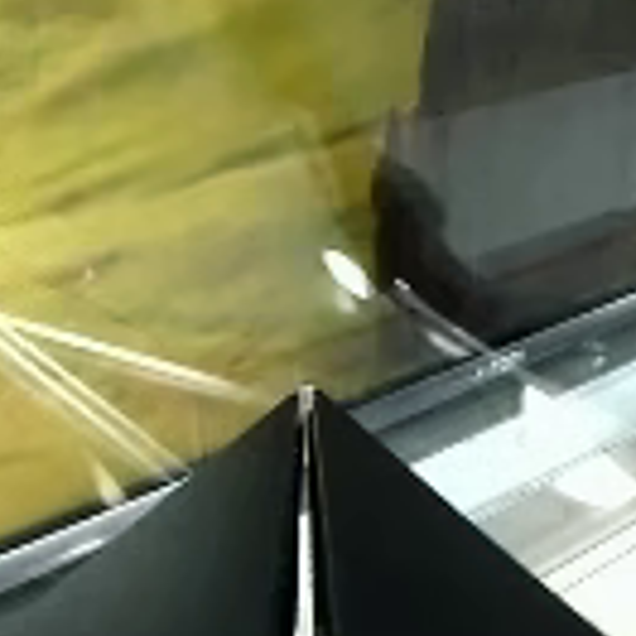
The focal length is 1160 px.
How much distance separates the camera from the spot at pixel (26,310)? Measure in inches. ~13.2 in
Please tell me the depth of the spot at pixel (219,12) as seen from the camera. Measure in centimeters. ~34.2 cm
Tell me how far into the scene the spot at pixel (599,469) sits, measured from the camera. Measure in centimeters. ~53.4 cm
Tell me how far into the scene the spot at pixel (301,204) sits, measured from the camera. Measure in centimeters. ~38.3 cm
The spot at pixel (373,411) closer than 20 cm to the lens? no
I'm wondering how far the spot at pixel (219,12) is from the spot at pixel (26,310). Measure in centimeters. ~10.5 cm
